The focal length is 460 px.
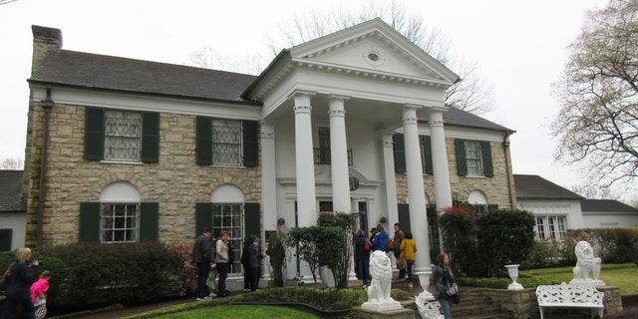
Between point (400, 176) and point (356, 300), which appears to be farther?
point (400, 176)

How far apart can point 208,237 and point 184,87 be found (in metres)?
6.87

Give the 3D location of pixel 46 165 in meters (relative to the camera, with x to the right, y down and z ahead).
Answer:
(-7.55, 0.18, 12.68)

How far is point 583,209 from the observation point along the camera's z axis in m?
31.0

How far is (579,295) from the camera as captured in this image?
10125mm

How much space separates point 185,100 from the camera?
1479cm

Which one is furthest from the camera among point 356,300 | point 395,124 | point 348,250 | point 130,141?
point 395,124

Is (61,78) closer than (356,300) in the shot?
No

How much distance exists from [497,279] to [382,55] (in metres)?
7.46

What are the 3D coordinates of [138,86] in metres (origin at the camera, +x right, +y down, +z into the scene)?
(-5.79, -2.34, 14.66)

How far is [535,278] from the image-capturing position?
12.1 meters

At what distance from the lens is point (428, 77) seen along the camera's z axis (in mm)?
15086

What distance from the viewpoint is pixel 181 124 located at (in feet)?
48.3

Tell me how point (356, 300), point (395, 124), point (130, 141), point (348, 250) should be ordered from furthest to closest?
point (395, 124)
point (130, 141)
point (348, 250)
point (356, 300)

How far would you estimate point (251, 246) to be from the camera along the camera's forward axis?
39.9 ft

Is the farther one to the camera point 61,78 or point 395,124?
point 395,124

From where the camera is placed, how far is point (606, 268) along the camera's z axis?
1709 cm

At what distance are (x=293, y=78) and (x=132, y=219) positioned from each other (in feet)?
20.9

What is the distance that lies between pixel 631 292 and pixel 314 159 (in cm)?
1014

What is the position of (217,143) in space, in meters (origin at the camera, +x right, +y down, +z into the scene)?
(-3.35, -0.54, 15.18)

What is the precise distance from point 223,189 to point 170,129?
2551 mm

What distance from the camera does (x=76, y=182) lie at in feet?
42.5

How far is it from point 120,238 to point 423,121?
1207 cm
